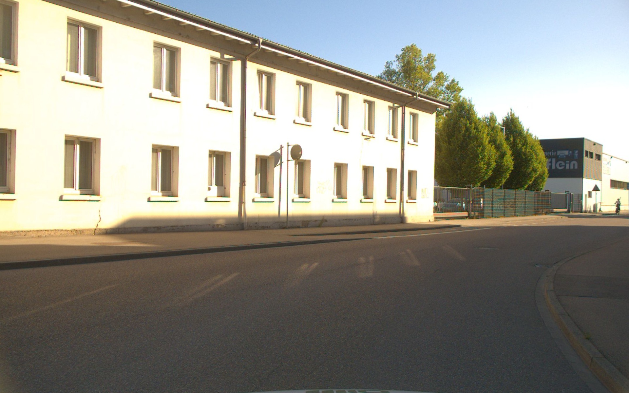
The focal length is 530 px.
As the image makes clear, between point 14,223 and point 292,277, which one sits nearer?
point 292,277

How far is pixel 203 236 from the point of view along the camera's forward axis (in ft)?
51.5

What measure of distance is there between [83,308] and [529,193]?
4403cm

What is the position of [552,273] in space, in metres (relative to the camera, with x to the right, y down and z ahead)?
(4.79, 1.58, 10.88)

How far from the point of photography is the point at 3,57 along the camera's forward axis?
43.6 ft

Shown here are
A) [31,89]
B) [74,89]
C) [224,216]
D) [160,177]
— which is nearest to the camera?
[31,89]

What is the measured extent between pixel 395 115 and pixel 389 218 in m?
5.15

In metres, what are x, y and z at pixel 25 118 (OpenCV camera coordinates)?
(-7.36, -1.79, 13.25)

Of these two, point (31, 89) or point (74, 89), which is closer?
point (31, 89)

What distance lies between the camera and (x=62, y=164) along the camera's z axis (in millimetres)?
13957

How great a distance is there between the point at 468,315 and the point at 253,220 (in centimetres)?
1313

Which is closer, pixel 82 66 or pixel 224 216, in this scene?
pixel 82 66

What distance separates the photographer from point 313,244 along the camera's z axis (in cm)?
1576

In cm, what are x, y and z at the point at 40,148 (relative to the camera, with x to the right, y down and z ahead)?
(-715, -109, 1354)

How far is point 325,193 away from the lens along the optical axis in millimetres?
22847

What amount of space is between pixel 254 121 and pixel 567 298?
13.6 metres

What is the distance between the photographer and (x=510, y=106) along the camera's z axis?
45778 mm

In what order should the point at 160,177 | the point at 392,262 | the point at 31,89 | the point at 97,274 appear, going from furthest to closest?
the point at 160,177 → the point at 31,89 → the point at 392,262 → the point at 97,274

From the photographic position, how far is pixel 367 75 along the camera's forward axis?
2380 centimetres

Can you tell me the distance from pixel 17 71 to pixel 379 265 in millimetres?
9915

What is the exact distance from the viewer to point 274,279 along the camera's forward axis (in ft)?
30.8

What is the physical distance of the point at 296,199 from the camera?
21.3 meters

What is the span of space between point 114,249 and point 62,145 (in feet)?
12.5
